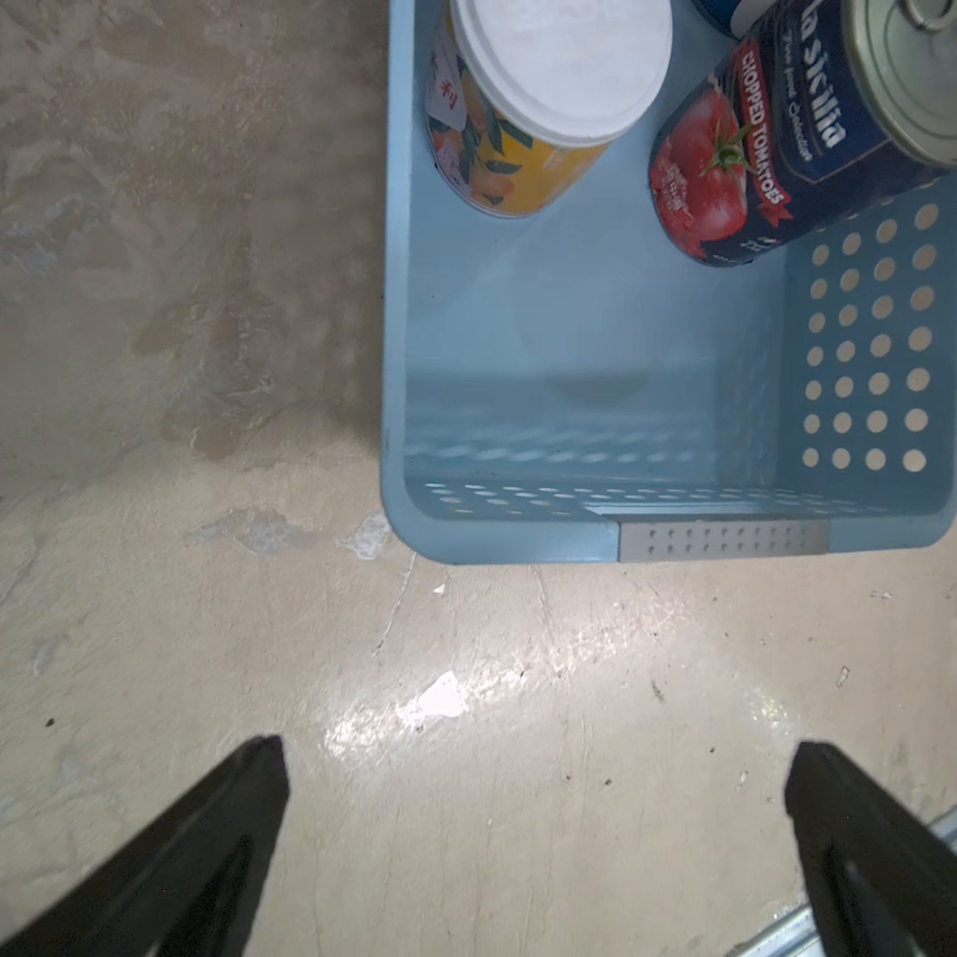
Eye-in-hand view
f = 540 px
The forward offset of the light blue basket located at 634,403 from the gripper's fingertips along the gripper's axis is 16.7 cm.
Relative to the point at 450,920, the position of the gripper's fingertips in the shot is higher.
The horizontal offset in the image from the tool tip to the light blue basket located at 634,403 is 3.8 cm right.
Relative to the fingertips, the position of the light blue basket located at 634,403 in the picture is higher.
